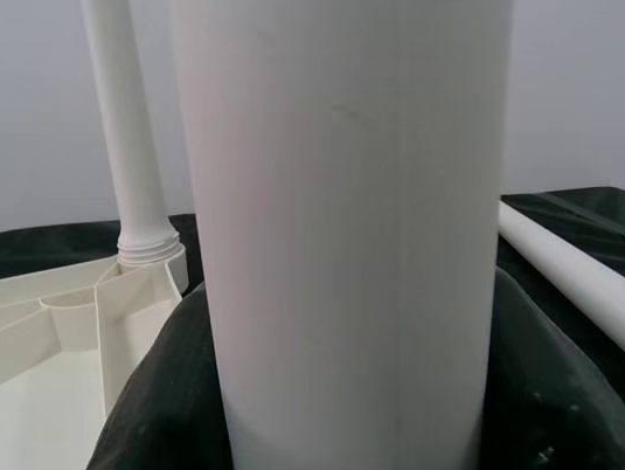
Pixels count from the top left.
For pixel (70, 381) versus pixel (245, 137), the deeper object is pixel (70, 381).
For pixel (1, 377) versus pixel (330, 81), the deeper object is pixel (1, 377).
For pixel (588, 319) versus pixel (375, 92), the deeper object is pixel (588, 319).
